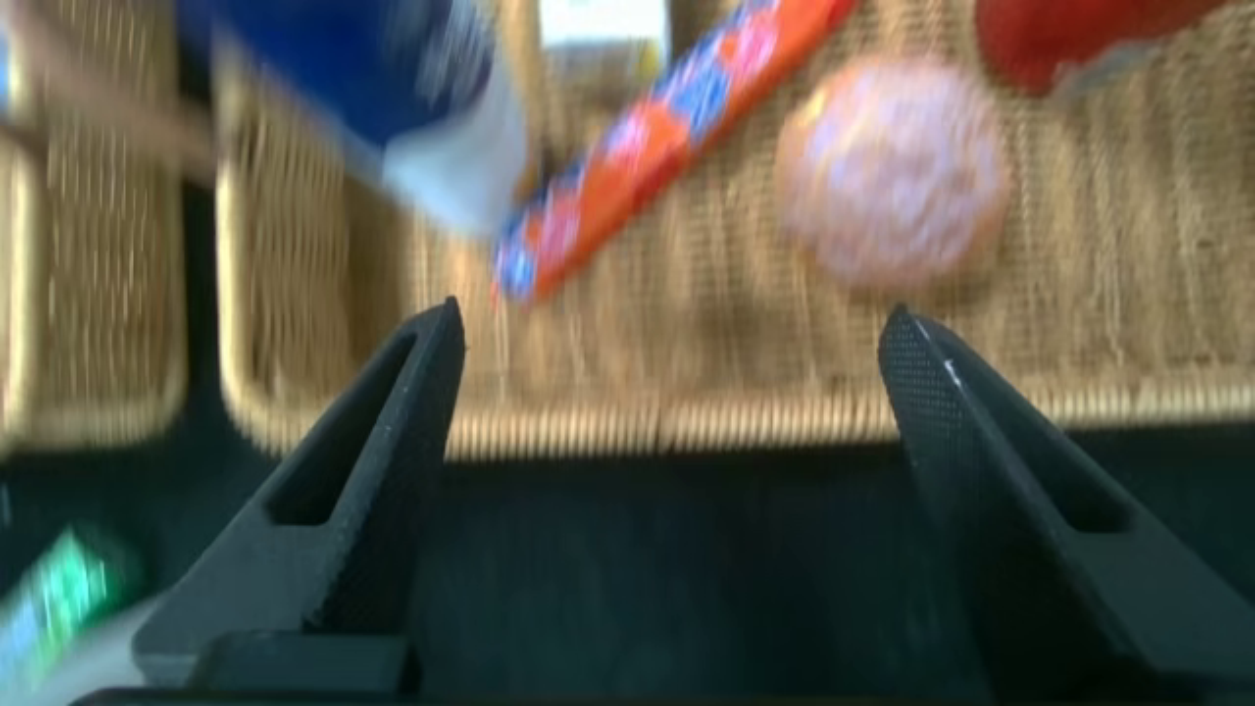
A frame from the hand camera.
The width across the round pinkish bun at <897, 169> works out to 2.7 inches.
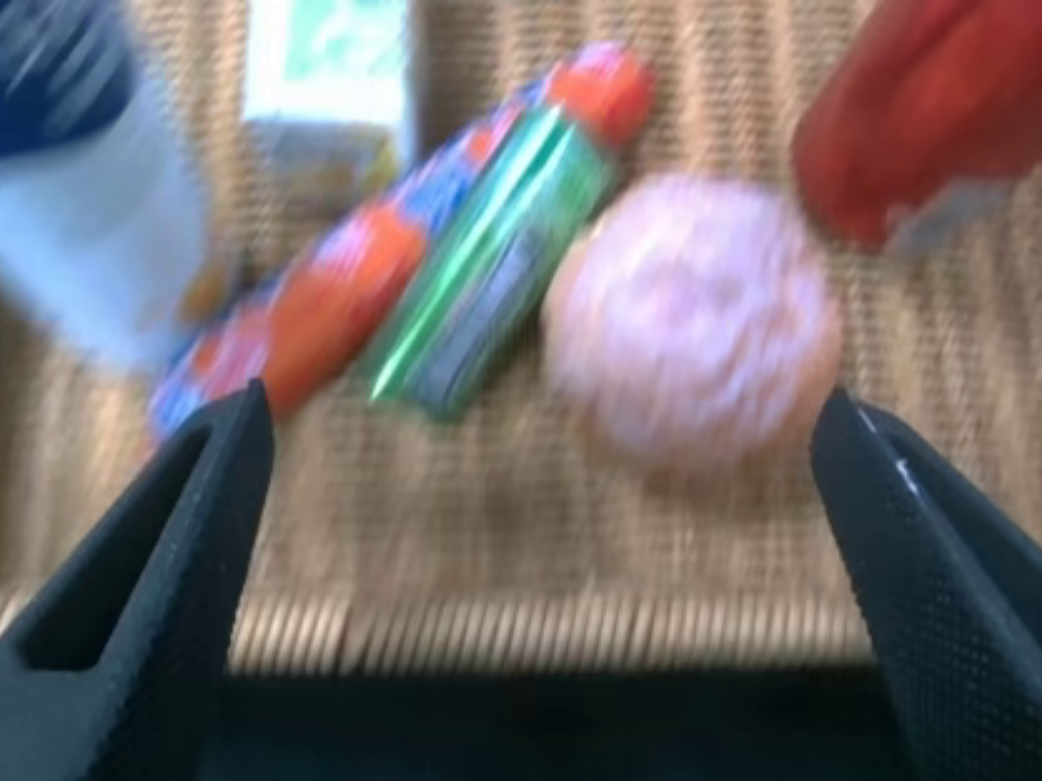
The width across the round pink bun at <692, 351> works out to 2.7 inches.
